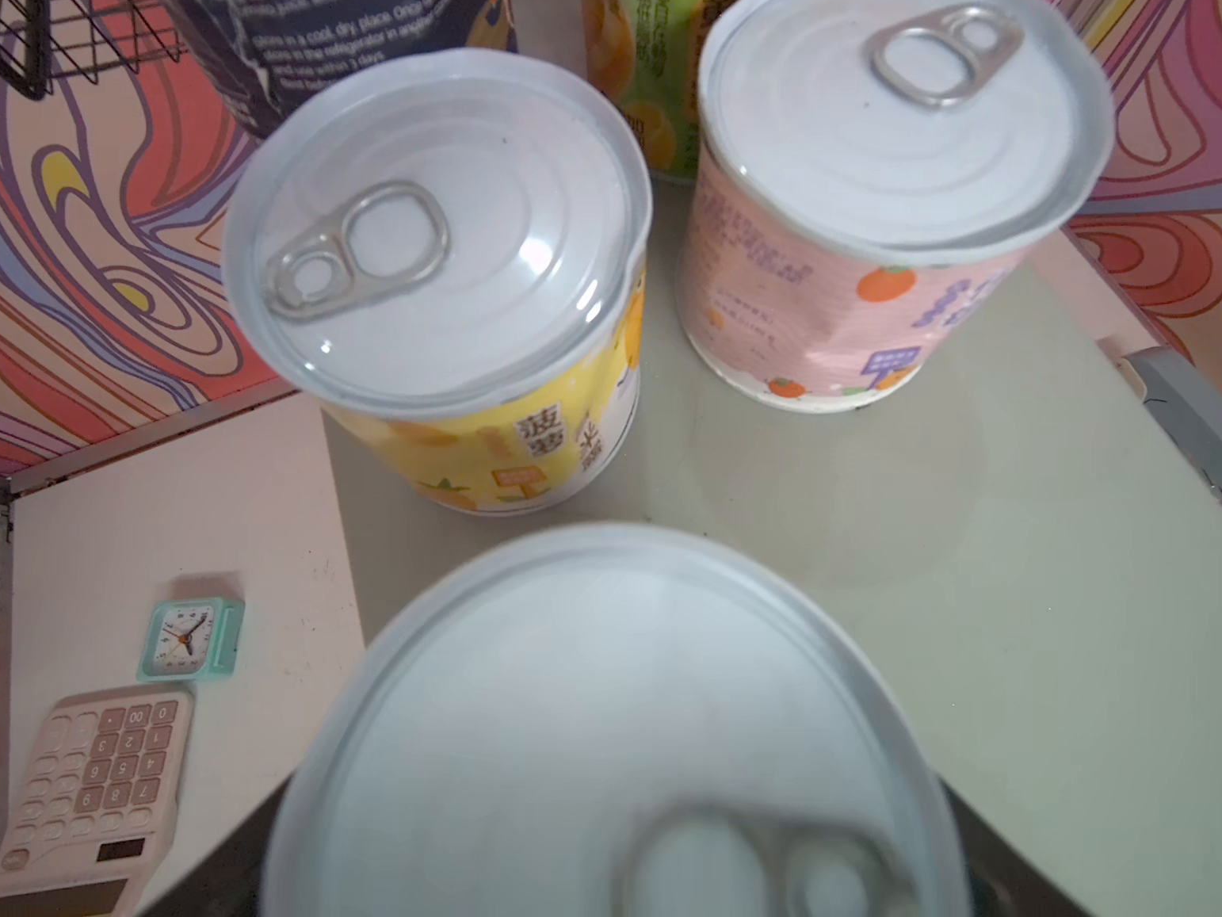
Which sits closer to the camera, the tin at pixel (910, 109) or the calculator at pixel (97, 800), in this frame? tin
